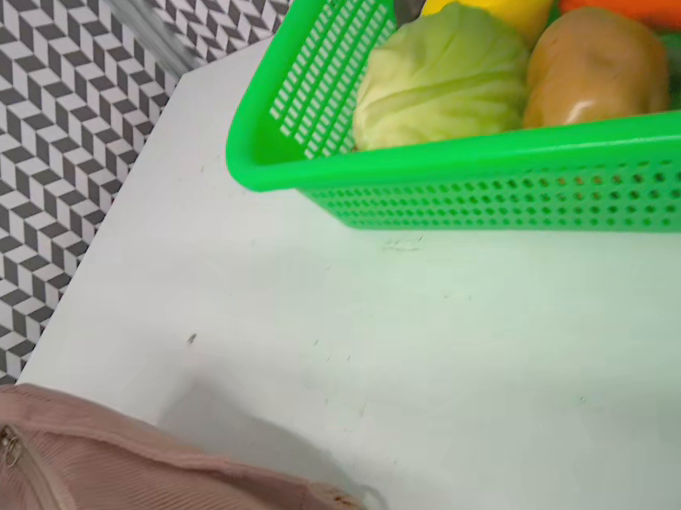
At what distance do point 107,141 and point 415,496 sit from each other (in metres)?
0.656

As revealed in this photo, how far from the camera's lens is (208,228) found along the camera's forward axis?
1.645 feet

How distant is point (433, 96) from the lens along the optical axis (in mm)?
286

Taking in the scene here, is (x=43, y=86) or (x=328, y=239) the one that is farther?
(x=43, y=86)

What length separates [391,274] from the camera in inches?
13.60

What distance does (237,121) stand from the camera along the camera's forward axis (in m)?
0.367

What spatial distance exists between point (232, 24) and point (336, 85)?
378 mm

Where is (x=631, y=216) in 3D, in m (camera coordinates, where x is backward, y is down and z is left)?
(-0.267, -0.013, -0.124)

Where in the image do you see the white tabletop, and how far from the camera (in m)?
[616,435], 0.234 m

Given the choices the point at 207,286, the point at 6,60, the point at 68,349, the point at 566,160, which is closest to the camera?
the point at 566,160

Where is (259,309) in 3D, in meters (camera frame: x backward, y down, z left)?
(-0.394, 0.038, 0.061)

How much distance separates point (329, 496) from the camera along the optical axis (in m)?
0.265

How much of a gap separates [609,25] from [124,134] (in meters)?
0.649

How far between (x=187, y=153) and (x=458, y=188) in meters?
0.416

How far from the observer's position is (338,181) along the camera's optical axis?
285 millimetres

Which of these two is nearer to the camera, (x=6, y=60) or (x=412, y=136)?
(x=412, y=136)

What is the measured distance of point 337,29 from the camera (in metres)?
0.422

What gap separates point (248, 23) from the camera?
2.359ft
